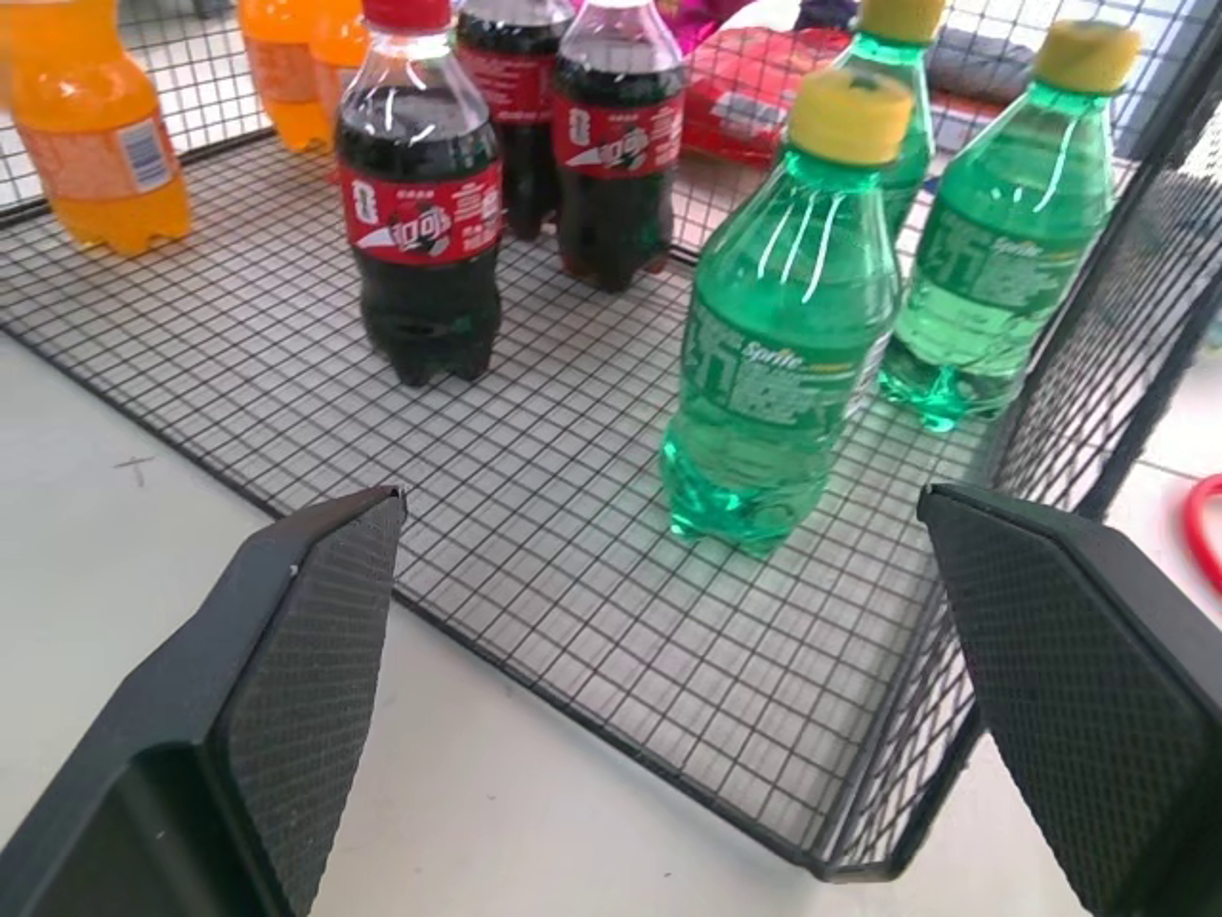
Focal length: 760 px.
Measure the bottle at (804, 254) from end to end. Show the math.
Physical size ≈ 15.8 cm
Edge pixels: (737, 541), (848, 71)
Apparent size = sqrt((848 - 737)^2 + (541 - 71)^2) = 483 px
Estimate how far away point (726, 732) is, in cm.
23.8
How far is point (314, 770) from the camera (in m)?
0.07
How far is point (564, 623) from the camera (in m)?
0.26
